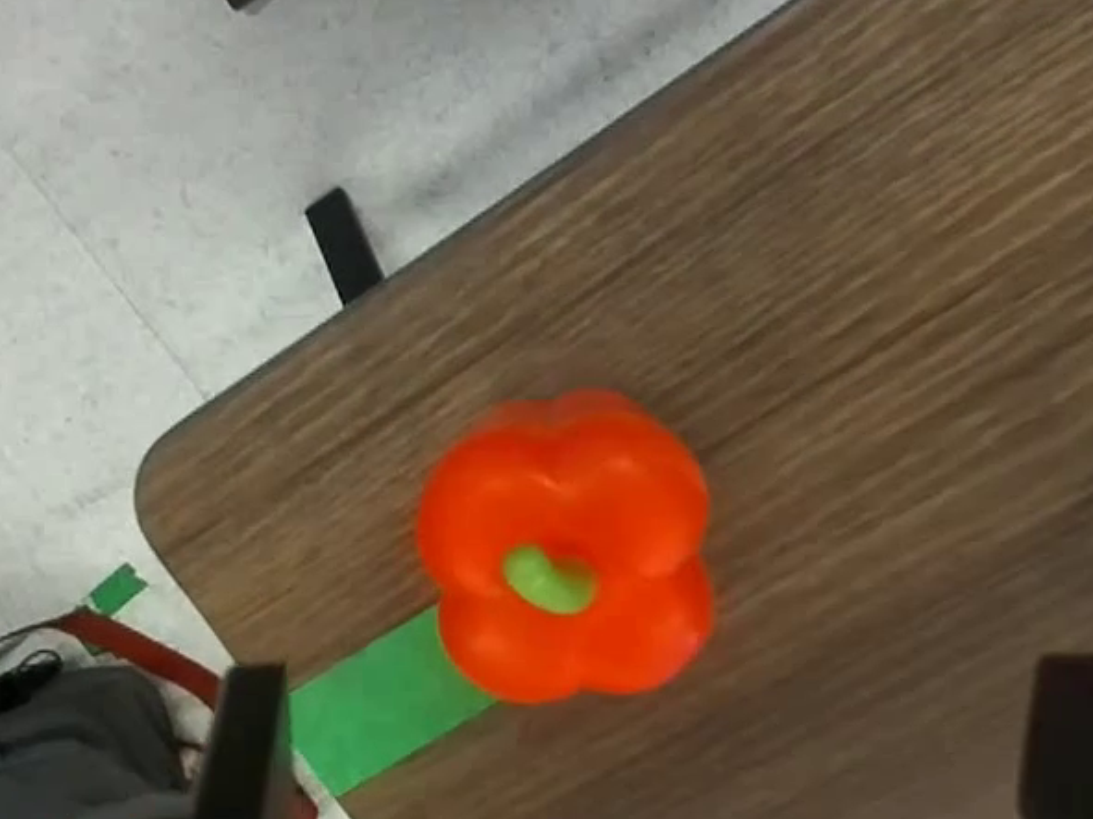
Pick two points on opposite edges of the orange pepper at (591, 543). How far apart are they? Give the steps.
True size ≈ 4.4 cm
Edges: (420, 561), (705, 532)
Apparent size = √((705 − 420)² + (561 − 532)²) = 286 px
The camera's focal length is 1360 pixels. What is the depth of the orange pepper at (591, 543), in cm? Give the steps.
Depth = focal length × true size / apparent size = 1360 × 4.4 / 286 = 20.9 cm
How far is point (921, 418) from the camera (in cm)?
25.4
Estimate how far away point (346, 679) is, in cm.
27.7
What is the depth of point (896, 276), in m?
0.248
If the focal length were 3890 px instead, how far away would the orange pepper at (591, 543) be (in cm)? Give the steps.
Depth = focal length × true size / apparent size = 3890 × 4.4 / 286 = 59.8 cm
